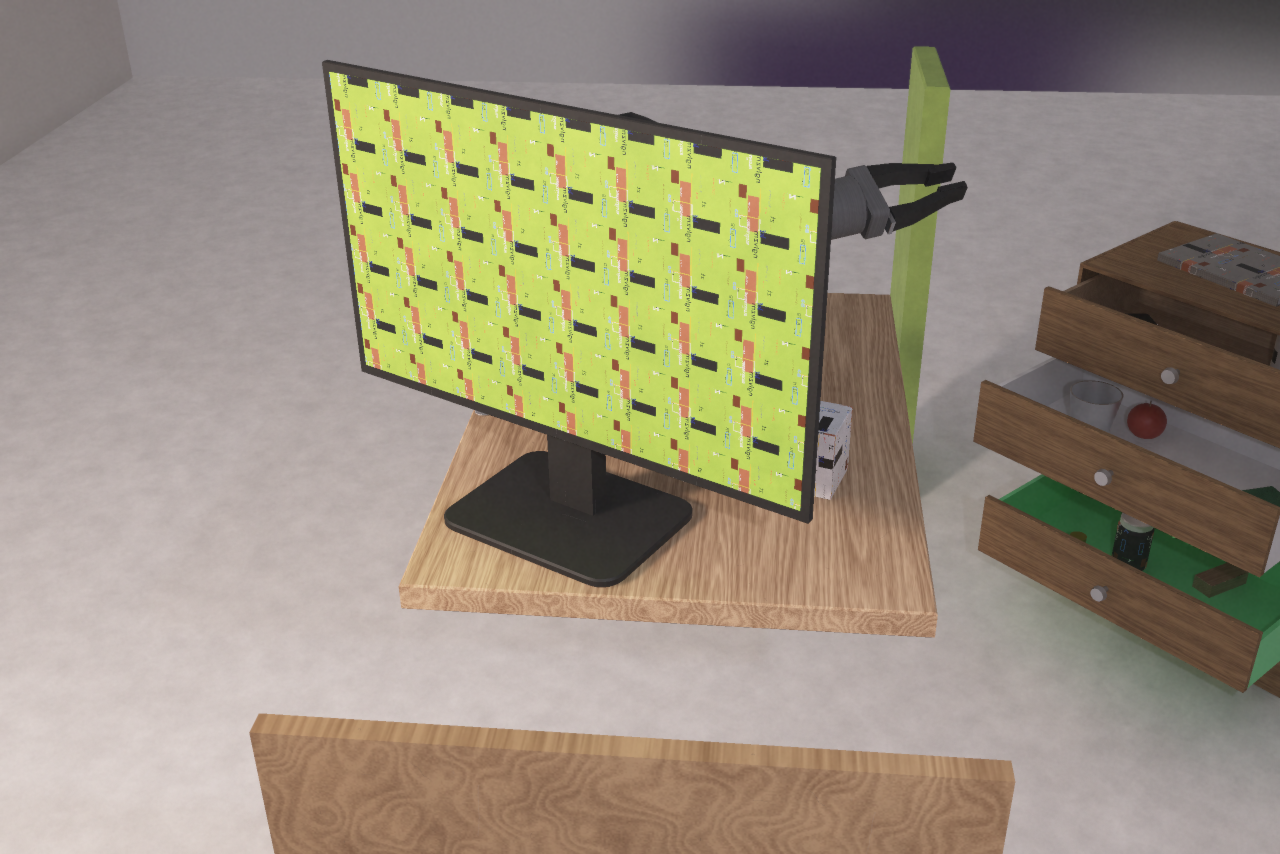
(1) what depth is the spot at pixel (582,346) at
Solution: approx. 4.2 ft
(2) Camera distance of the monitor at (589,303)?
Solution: approx. 4.1 ft
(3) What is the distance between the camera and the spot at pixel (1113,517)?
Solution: approx. 8.6 ft
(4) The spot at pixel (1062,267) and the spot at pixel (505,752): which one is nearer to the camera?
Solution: the spot at pixel (505,752)
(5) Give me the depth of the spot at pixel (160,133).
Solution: approx. 17.2 ft
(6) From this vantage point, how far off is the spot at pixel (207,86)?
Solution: approx. 19.1 ft
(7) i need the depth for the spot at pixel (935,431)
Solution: approx. 10.4 ft
